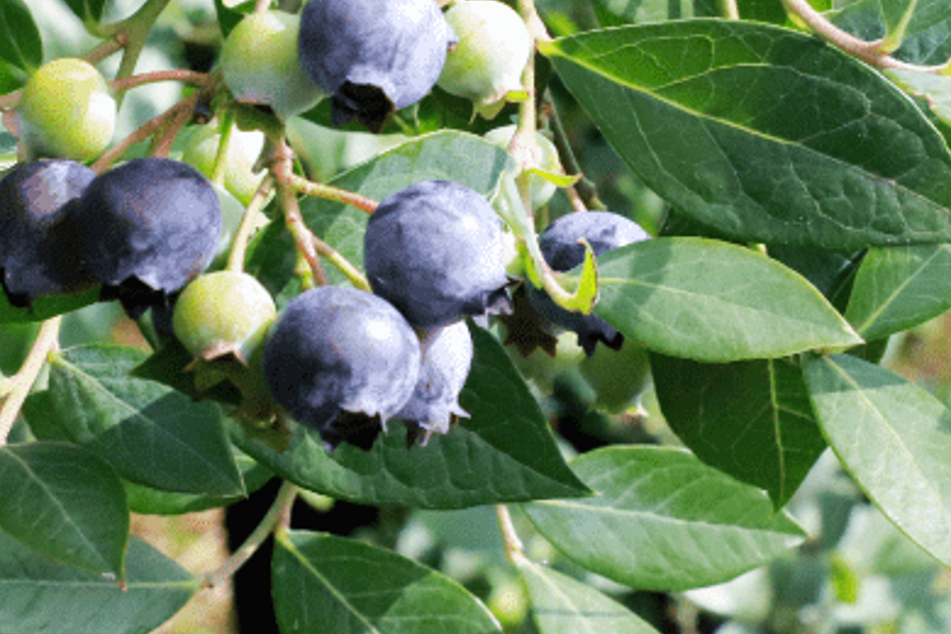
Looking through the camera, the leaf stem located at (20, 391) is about 0.236m away.
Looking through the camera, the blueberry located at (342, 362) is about 0.187m away.
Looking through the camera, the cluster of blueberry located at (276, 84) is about 0.198m away.
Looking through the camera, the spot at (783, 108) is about 0.195m away.
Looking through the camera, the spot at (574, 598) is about 0.248m away.
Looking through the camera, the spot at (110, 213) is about 0.193m away.
